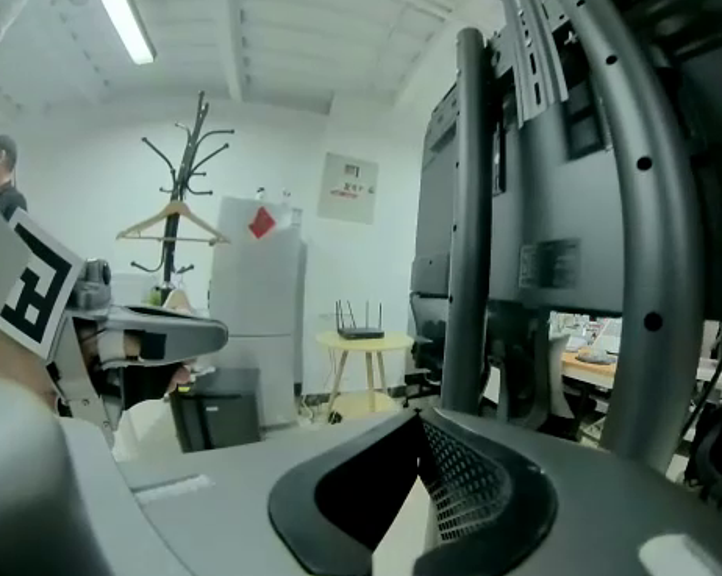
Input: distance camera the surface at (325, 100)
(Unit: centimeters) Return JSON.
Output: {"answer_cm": 205.8}
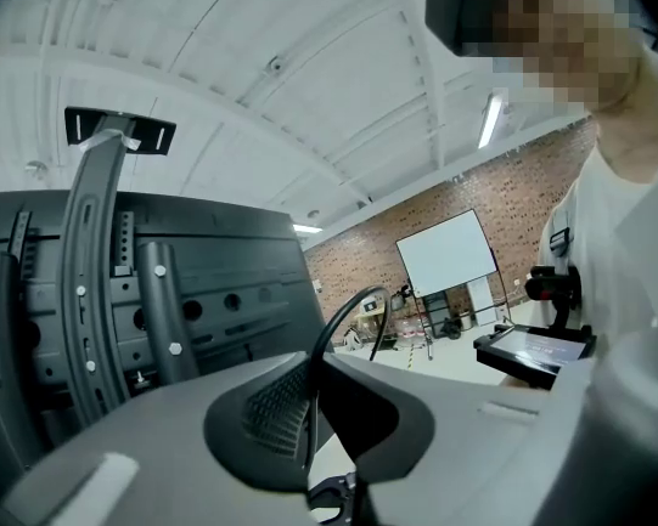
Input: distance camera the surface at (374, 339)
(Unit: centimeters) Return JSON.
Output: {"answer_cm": 363.9}
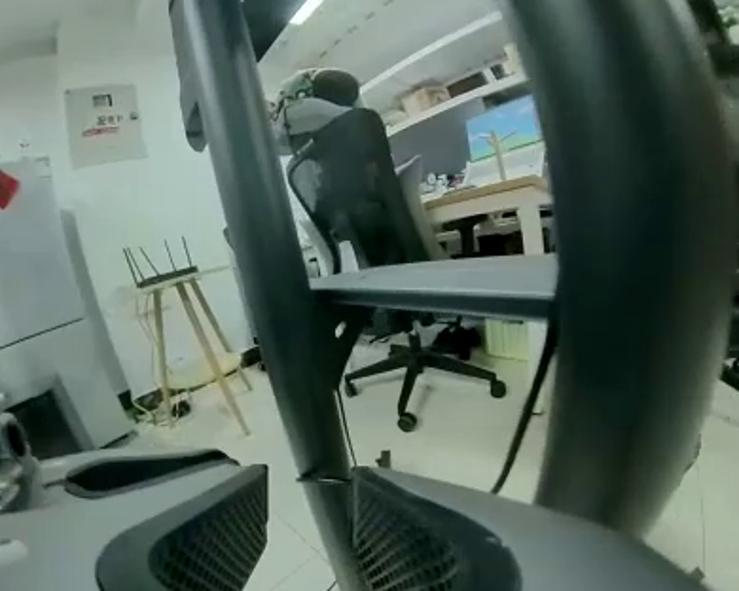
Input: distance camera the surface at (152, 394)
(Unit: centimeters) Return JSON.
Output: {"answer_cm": 136.1}
